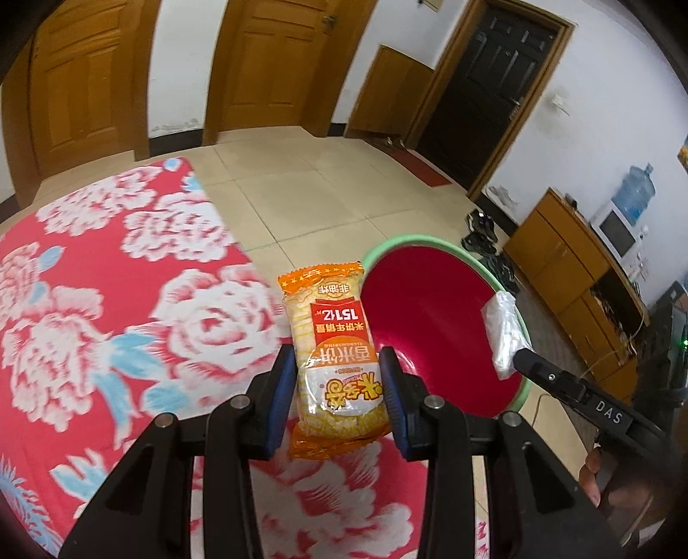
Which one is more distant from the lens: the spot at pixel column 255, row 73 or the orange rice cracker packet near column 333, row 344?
The spot at pixel column 255, row 73

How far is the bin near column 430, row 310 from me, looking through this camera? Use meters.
0.418 meters

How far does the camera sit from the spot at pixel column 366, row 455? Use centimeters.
13.7 centimeters

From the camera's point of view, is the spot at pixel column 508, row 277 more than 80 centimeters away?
Yes

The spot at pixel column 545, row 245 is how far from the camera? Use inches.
48.1 inches

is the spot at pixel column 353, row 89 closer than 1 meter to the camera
No

